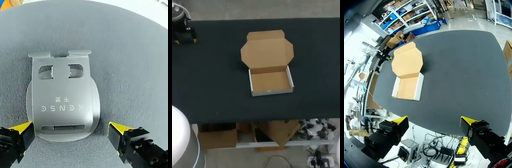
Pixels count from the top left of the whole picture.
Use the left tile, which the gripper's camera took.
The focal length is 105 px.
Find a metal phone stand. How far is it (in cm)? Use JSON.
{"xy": [62, 101], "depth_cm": 9.7}
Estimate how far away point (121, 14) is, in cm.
13.2
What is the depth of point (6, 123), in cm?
10.8
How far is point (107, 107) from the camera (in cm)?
11.5
